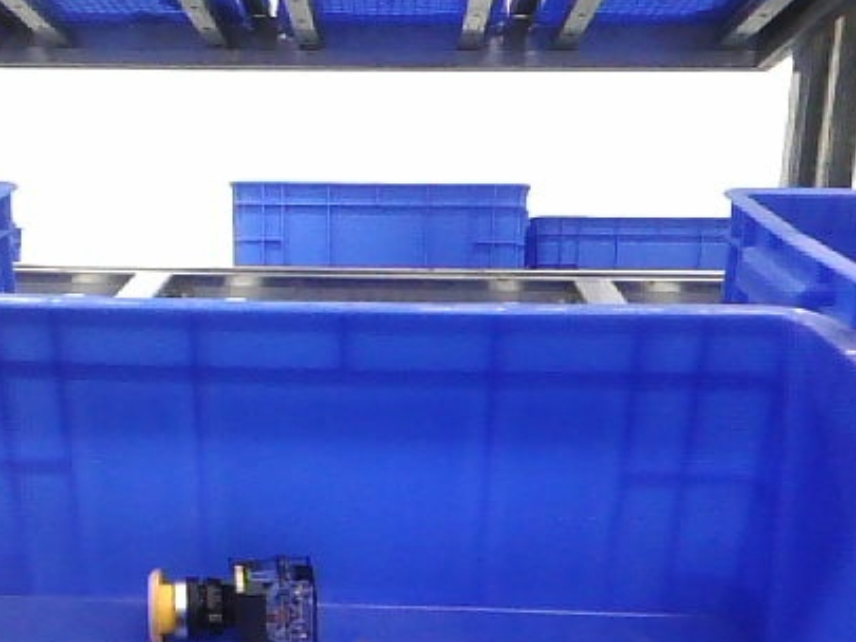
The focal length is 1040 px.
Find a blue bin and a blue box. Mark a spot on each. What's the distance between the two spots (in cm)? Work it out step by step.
Blue bin: pixel (565, 241), depth ≈ 182.2 cm
Blue box: pixel (288, 224), depth ≈ 153.1 cm
Offset across the image ≈ 47.2 cm
Depth offset = 182.2 - 153.1 = 29.1 cm
Distance = √(offset across the image² + depth offset²) = √(47.2² + 29.1²) = 55.4 cm
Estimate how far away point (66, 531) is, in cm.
52.4
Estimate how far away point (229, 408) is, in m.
0.49
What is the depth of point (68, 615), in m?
0.53
